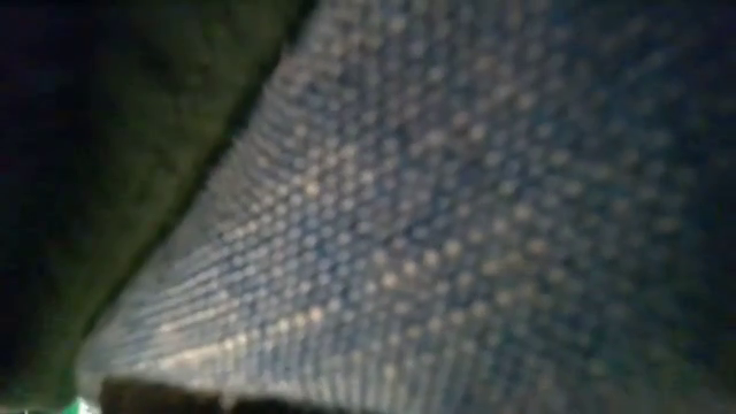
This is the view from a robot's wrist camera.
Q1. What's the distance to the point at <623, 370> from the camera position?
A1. It's 1.3 in away.

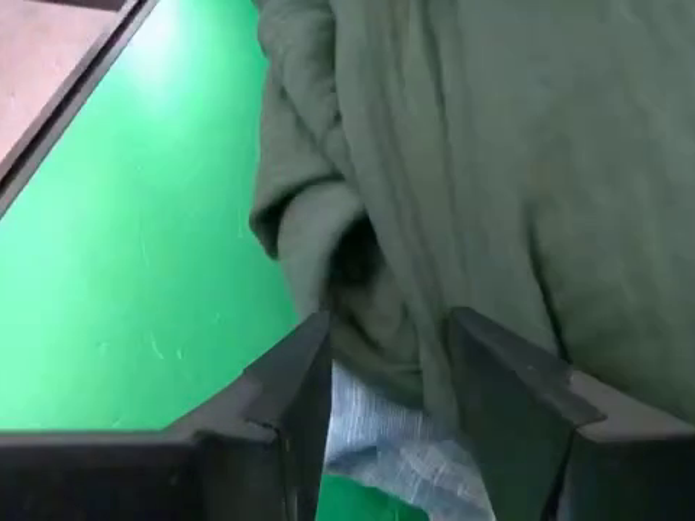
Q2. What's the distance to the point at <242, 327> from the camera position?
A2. It's 6.5 in away.

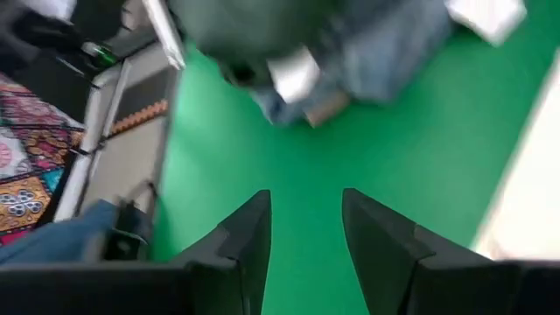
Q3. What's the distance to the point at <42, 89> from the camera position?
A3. It's 85.0 in away.

